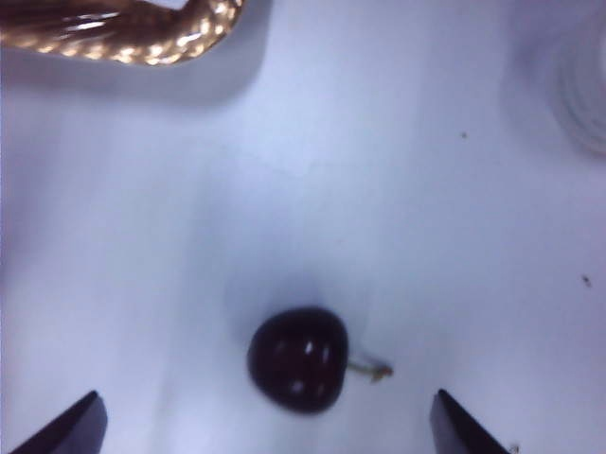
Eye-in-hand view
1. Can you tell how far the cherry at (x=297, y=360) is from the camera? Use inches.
Roughly 4.5 inches from the viewpoint.
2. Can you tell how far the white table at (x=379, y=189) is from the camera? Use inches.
Roughly 5.4 inches from the viewpoint.
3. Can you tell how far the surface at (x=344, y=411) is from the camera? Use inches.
Roughly 5.3 inches from the viewpoint.
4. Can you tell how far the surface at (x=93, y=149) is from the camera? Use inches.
Roughly 5.5 inches from the viewpoint.
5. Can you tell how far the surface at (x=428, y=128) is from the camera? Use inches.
Roughly 5.4 inches from the viewpoint.
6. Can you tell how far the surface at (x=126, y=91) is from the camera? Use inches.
Roughly 5.5 inches from the viewpoint.
